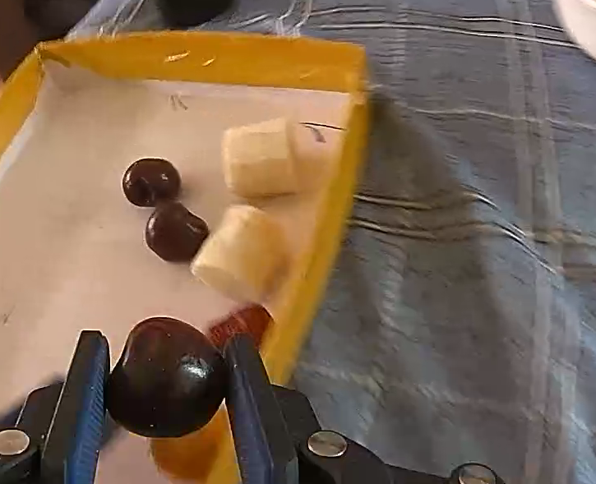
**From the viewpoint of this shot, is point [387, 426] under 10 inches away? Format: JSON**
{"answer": true}

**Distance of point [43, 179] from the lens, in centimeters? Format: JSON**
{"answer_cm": 28.0}

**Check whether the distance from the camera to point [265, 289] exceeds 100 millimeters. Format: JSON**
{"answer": true}

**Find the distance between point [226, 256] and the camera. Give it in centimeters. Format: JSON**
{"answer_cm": 20.1}

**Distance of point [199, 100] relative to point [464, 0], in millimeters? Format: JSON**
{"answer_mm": 193}

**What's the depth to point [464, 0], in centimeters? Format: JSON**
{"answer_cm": 30.1}

